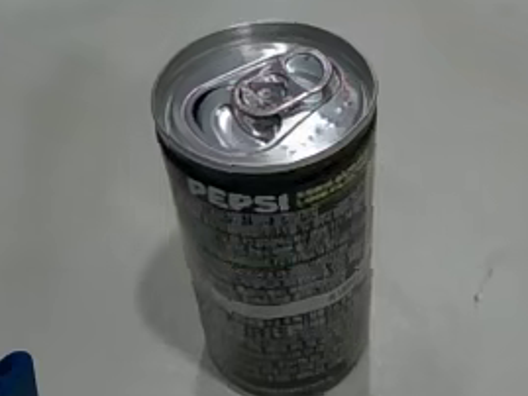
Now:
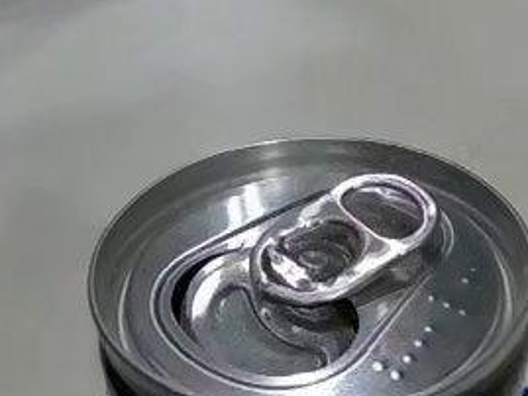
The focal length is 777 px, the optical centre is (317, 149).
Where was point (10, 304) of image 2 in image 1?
[75, 125]
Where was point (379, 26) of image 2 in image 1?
out of view
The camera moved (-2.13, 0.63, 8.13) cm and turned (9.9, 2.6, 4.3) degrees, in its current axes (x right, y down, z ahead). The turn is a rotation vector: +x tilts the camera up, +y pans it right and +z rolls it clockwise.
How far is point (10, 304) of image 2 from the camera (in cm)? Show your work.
Same point in image 1: (75, 125)
Lens distortion: small
Without the rotation = (75, 125) rotated by (-9.9, -2.6, -4.3) degrees = (37, 281)
Parallax in x = 37 − 10 = 27 px
Pixels from centre = 37 − 317 = -280 px
Depth = (focal length × move right − pixels from centre × move ahead) / parallax = (777 × (-2.13) − (-280) × 8.13) / 27 = (-1655.01 − (-2276.4)) / 27 = 621.39 / 27 = 23.0 cm
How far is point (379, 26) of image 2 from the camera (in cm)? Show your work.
Same point in image 1: out of view, so can't triangulate
Depth ≈ 37.4 cm
